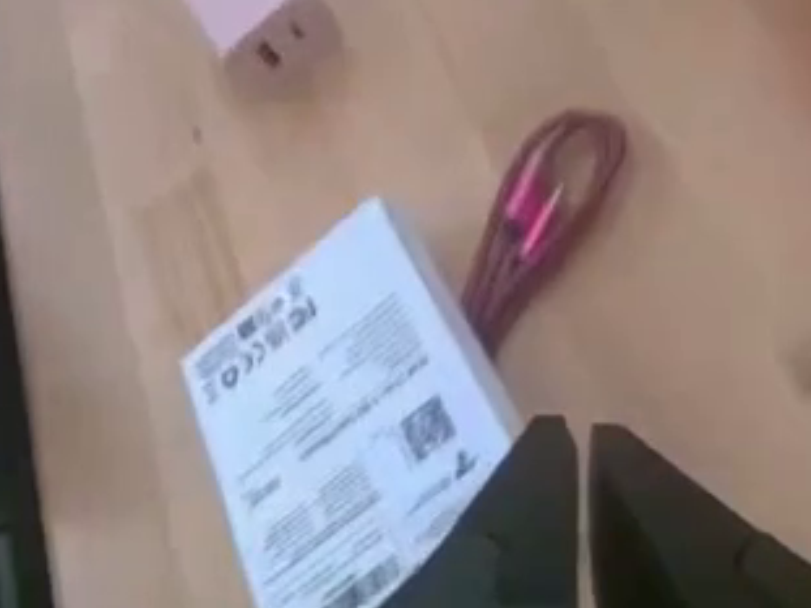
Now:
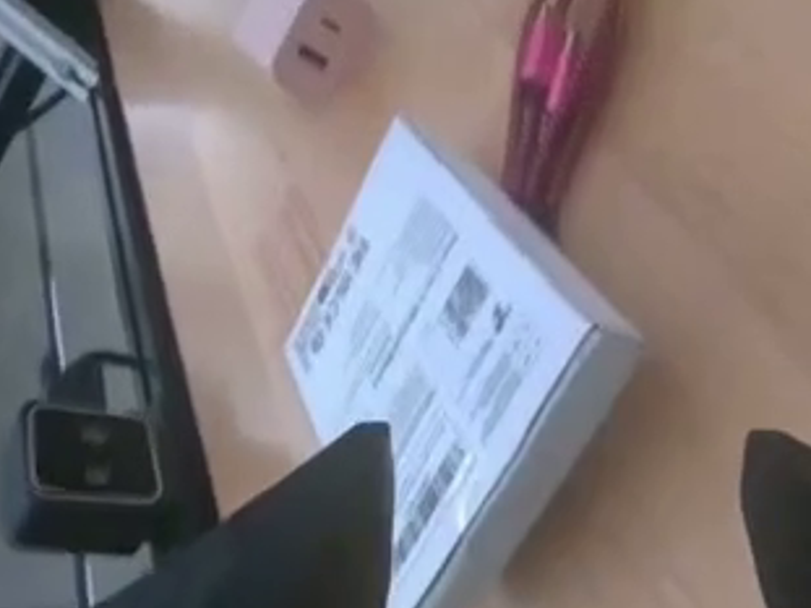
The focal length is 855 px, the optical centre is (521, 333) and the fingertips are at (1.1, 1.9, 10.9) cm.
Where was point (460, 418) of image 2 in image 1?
[402, 536]
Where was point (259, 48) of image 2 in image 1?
[214, 23]
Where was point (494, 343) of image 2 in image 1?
[452, 483]
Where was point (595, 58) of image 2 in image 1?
[572, 230]
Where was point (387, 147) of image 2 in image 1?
[356, 221]
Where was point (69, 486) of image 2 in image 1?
out of view
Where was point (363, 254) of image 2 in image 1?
[308, 316]
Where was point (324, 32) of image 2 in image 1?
[287, 35]
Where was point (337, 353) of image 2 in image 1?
[256, 401]
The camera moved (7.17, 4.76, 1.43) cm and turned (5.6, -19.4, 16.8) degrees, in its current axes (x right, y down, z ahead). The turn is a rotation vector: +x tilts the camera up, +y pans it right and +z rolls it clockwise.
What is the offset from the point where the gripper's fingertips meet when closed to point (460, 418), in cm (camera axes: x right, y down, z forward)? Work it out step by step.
Match in image 1: (402, 536)
Lens distortion: small
Without the rotation = (402, 536) rotated by (-5.6, 19.4, -16.8) degrees = (772, 616)
Disparity in x = 772 − 460 = 312 px
Pixels from centre = 772 − 521 = 251 px
Depth = (focal length × move right − pixels from centre × move ahead) / disparity = (855 × 7.17 − 251 × 1.43) / 312 = (6130.35 − 358.93) / 312 = 5771.42 / 312 = 18.5 cm
Right of the camera = (x − centre x) × depth / focal length = (460 − 521) × 18.5 / 855 = -1.3 cm
Down from the camera = (y − centre y) × depth / focal length = (418 − 333) × 18.5 / 855 = 1.8 cm
Offset = (right, down, depth) − fingertips = (-1.3, 1.8, 18.5) − (1.1, 1.9, 10.9) = (-2.4, -0.1, 7.6) cm
Between the fingers? no
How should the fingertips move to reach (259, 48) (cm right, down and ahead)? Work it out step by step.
Match in image 1: (214, 23)
Lens distortion: small
Without the rotation = (214, 23) rotated by (-5.6, 19.4, -16.8) degrees = (459, 184)
Disparity in x = 459 − 259 = 200 px
Pixels from centre = 459 − 521 = -62 px
Depth = (focal length × move right − pixels from centre × move ahead) / disparity = (855 × 7.17 − (-62) × 1.43) / 200 = (6130.35 − (-88.66)) / 200 = 6219.01 / 200 = 31.1 cm
Right of the camera = (x − centre x) × depth / focal length = (259 − 521) × 31.1 / 855 = -9.5 cm
Down from the camera = (y − centre y) × depth / focal length = (48 − 333) × 31.1 / 855 = -10.4 cm
Offset = (right, down, depth) − fingertips = (-9.5, -10.4, 31.1) − (1.1, 1.9, 10.9) = (-10.6, -12.3, 20.2) cm
Between the fingers? no
